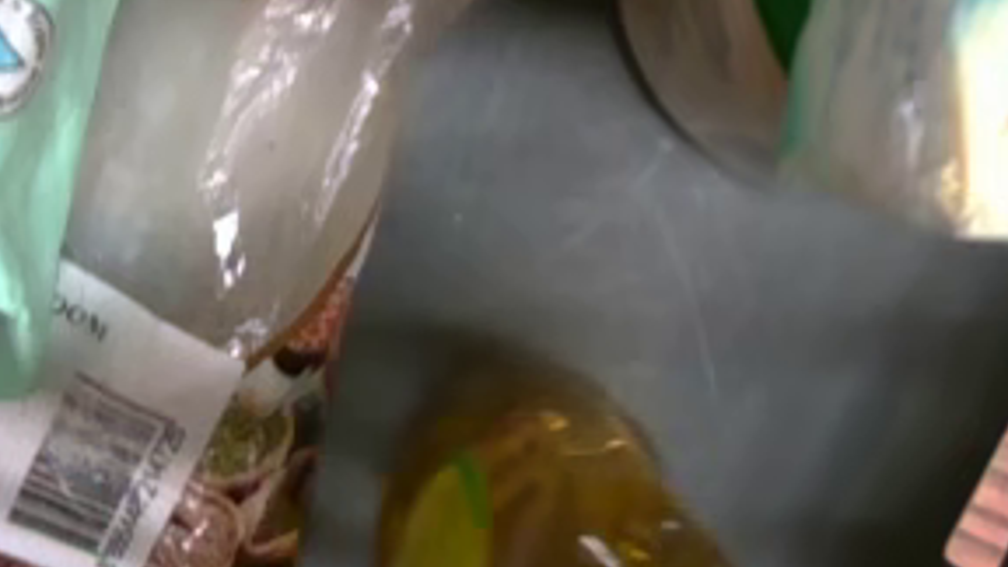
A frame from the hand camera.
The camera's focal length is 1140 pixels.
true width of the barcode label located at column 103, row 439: 1.2 centimeters
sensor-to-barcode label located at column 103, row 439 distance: 13.9 centimeters
